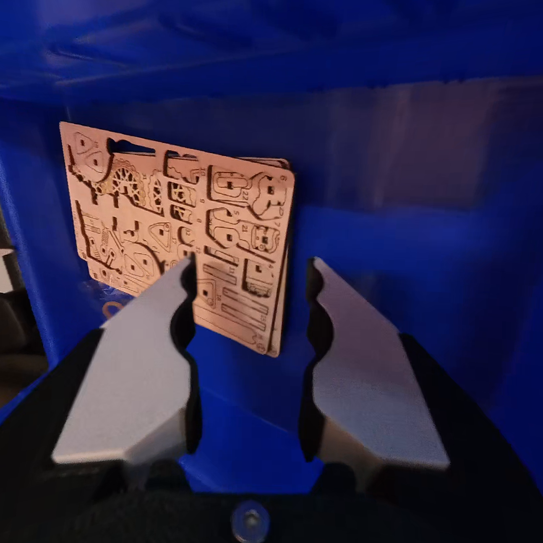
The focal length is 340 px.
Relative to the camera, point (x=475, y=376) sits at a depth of 5.3 inches.
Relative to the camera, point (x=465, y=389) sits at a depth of 5.4 inches.
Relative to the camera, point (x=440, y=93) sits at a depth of 4.5 inches.
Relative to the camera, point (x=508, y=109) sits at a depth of 4.2 inches.
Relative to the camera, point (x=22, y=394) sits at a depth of 9.4 inches.
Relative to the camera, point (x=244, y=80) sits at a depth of 5.0 inches.
